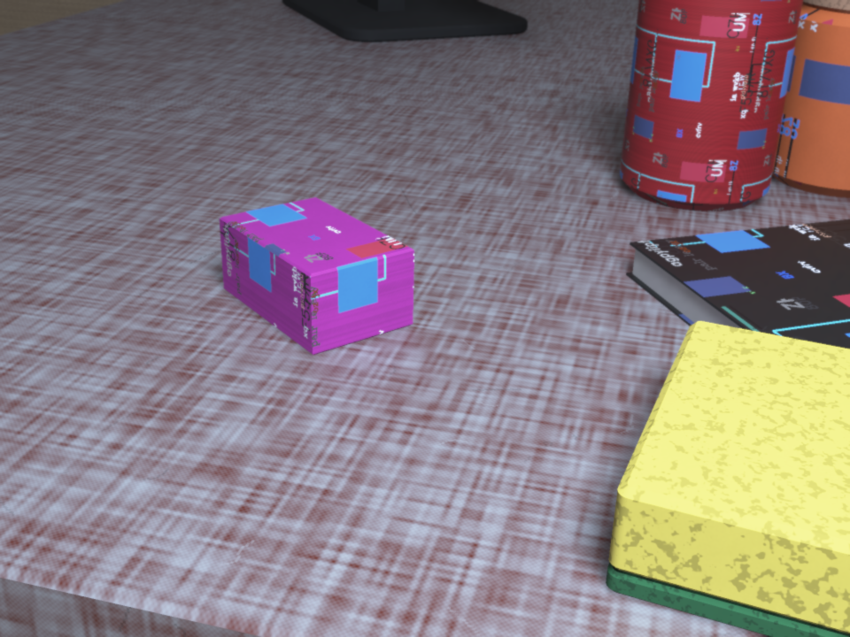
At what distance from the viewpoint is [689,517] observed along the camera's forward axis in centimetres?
22.8

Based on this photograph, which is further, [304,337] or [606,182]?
[606,182]

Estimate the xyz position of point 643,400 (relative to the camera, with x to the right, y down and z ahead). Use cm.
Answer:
(6.9, 2.6, 32.8)

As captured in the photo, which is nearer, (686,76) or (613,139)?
(686,76)

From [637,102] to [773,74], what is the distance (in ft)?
0.20

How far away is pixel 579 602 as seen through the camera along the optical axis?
24.2cm

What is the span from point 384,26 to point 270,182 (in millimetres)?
379

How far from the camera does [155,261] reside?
0.42 metres

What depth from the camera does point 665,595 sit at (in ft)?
0.78

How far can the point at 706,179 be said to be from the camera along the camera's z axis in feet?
1.56

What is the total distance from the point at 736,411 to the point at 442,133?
0.37 m

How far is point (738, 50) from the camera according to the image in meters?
0.45

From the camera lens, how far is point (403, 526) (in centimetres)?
26.6

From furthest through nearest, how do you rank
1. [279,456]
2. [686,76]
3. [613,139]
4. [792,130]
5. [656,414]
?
[613,139] → [792,130] → [686,76] → [279,456] → [656,414]

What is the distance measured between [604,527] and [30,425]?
0.17 metres

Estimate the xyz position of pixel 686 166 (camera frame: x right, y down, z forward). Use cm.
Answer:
(12.0, -7.0, 47.6)

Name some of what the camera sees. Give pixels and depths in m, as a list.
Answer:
- box (318,273): 0.337 m

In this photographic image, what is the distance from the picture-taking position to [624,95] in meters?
0.69
